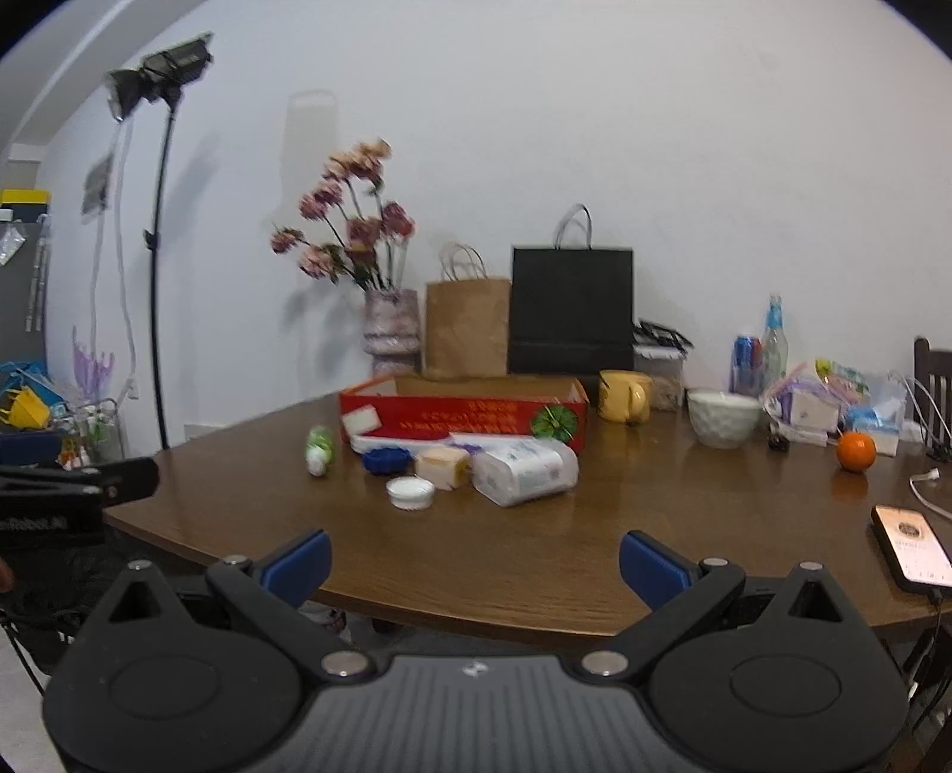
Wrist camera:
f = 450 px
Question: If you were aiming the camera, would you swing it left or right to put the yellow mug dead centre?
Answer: right

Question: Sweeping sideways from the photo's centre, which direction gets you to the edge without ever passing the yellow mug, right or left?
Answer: left

